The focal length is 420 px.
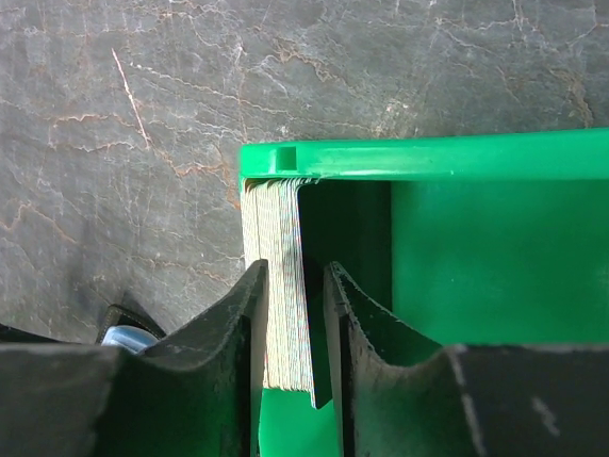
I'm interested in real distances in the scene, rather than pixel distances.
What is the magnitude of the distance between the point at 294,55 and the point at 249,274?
0.397 ft

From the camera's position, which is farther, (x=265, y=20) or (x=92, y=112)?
(x=92, y=112)

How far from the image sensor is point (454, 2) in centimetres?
16.2

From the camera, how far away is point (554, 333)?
0.165 m

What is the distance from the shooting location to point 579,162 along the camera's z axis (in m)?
0.090

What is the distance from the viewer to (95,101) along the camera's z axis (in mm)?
279

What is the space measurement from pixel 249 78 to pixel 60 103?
0.172 metres

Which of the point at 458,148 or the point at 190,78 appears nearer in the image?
the point at 458,148

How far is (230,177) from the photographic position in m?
0.234

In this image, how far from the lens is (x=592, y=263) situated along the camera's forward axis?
15.4cm

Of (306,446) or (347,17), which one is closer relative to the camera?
(306,446)

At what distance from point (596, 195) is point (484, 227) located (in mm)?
39

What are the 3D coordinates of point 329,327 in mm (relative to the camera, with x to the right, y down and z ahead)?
(8, 31, 130)

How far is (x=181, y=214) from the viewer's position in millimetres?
259

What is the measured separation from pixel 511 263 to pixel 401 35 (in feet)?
0.343

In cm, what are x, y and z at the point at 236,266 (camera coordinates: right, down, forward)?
(-4.0, 2.2, 24.4)

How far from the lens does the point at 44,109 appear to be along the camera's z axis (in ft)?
1.016

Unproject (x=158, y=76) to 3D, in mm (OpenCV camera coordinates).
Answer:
(-88, -91, 247)

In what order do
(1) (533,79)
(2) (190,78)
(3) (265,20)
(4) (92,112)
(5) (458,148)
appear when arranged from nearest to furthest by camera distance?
(5) (458,148) → (1) (533,79) → (3) (265,20) → (2) (190,78) → (4) (92,112)

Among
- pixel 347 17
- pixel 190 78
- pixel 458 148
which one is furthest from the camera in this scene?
pixel 190 78

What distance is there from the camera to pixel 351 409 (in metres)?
0.083

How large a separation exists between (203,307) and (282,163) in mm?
170

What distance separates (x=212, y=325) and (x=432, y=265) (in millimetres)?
121
